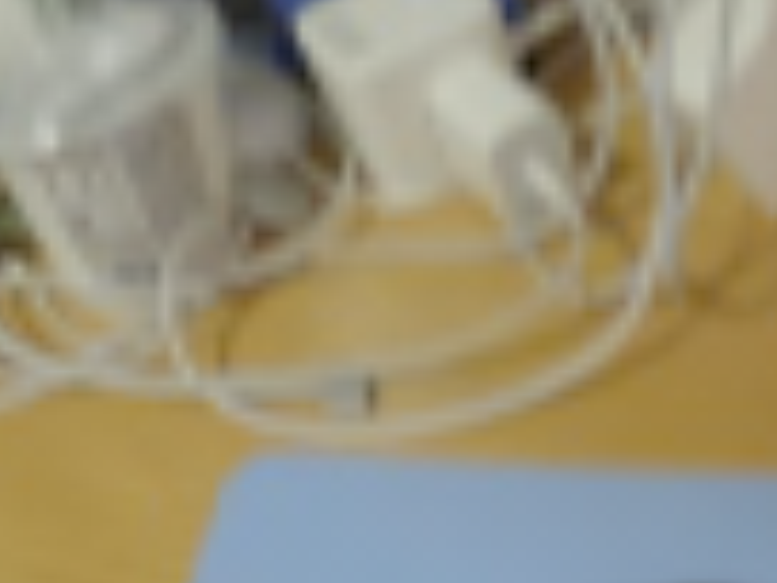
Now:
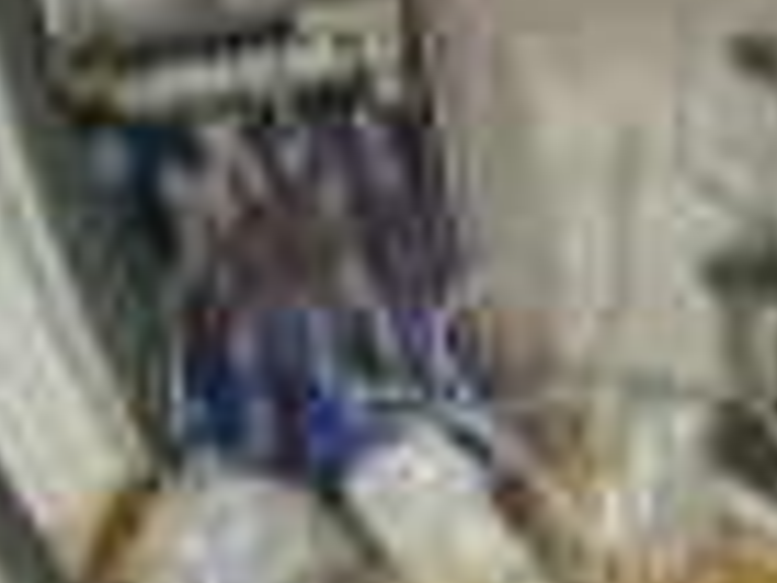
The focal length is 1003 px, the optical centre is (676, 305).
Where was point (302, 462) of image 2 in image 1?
[254, 13]
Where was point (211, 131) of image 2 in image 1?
out of view
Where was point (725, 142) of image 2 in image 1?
out of view
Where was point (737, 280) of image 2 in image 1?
out of view
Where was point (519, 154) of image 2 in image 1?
out of view
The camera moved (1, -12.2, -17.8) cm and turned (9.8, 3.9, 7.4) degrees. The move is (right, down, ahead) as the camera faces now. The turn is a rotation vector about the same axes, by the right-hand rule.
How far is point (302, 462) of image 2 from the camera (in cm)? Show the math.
Same point in image 1: (254, 13)
Lens distortion: too large to triangulate
Estimated depth ~ 54.6 cm
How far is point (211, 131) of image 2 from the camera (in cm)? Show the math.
Same point in image 1: out of view, so can't triangulate
Estimated depth ~ 43.3 cm
